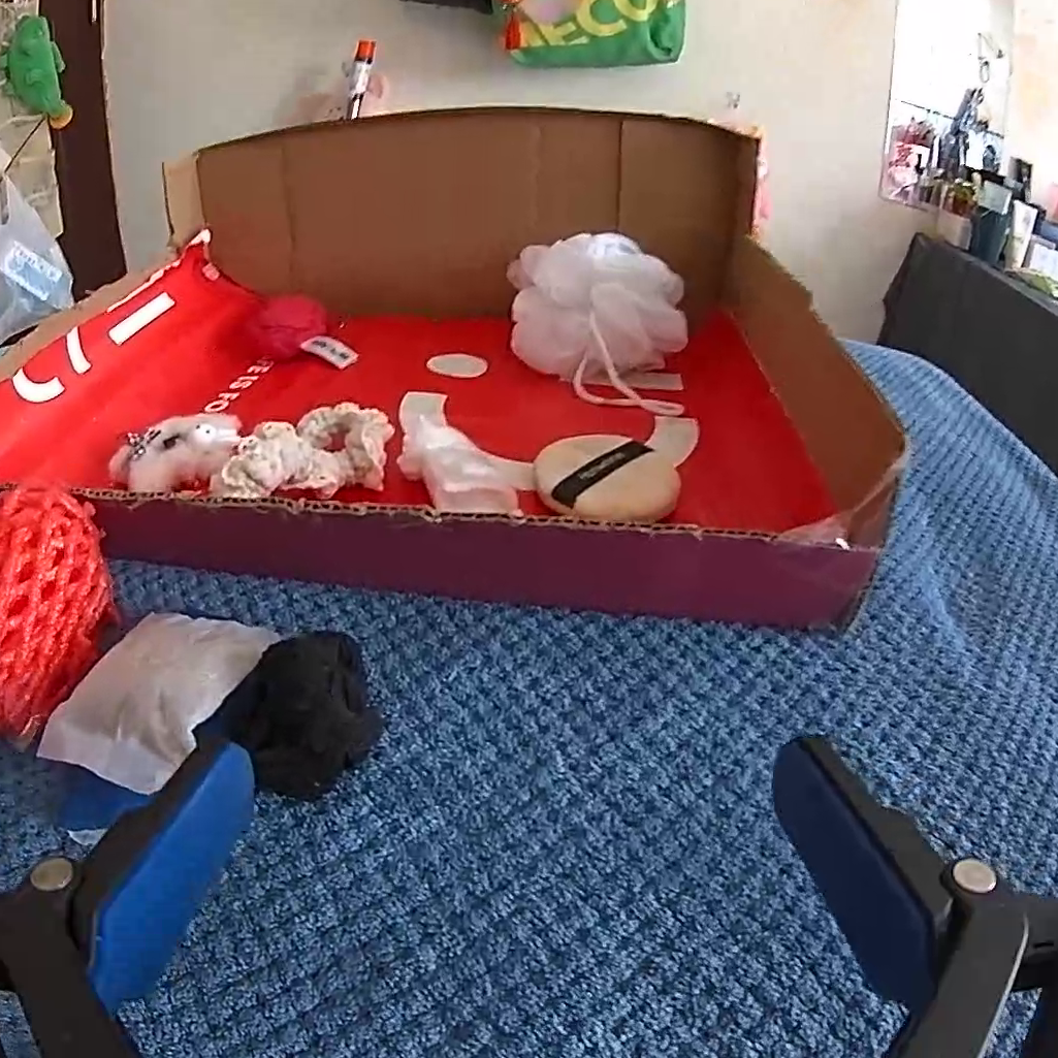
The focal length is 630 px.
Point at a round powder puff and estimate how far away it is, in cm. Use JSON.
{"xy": [614, 480], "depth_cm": 21.8}
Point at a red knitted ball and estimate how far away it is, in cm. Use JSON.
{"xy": [282, 321], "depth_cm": 32.5}
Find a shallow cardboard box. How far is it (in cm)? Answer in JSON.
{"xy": [396, 214], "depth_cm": 34.2}
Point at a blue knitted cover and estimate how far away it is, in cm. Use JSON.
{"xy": [546, 946], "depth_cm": 11.3}
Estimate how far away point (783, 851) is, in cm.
12.7
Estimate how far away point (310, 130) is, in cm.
30.9
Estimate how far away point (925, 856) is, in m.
0.065
